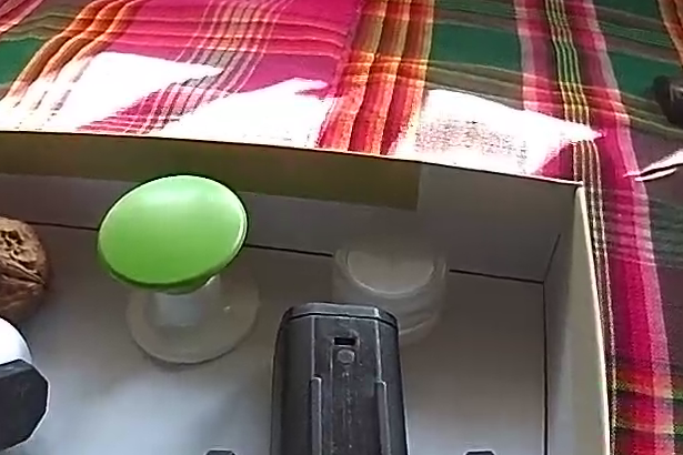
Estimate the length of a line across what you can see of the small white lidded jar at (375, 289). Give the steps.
Actual span ≈ 2.5 cm
Edge pixels: (331, 285), (444, 297)
Span in pixels = √((444 - 331)² + (297 - 285)²) = 114 px
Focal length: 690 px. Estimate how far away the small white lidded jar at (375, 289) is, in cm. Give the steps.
Depth = focal length · actual span / span in pixels = 690 · 2.5 / 114 = 15.1 cm
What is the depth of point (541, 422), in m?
0.149
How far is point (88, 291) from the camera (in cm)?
17.4
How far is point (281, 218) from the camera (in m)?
0.172
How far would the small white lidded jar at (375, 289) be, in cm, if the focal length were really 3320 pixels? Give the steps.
Depth = focal length · actual span / span in pixels = 3320 · 2.5 / 114 = 72.8 cm
